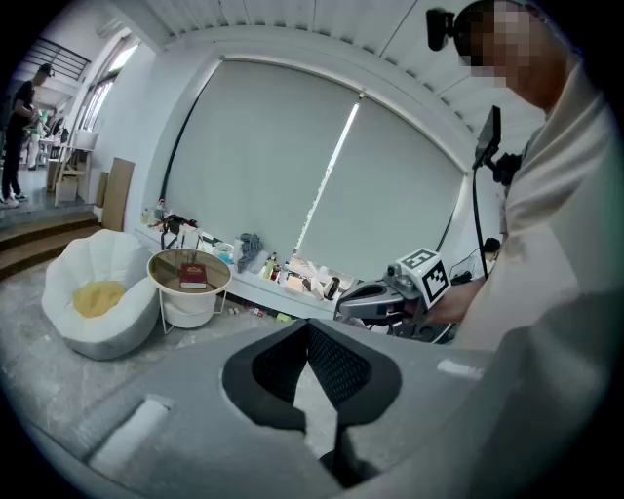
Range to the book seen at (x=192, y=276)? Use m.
0.75

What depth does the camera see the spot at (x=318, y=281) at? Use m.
1.54

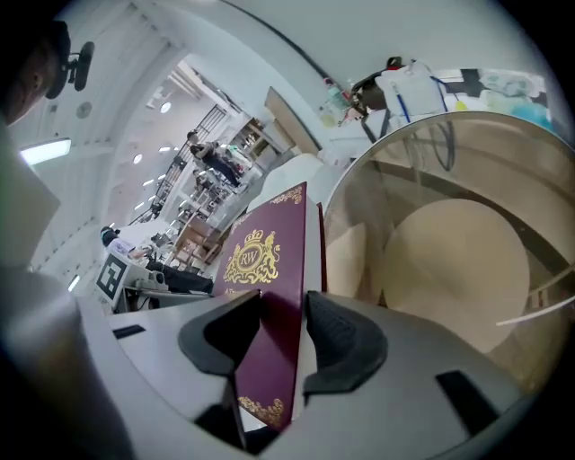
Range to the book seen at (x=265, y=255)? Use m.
0.11

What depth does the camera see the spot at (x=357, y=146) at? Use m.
0.76

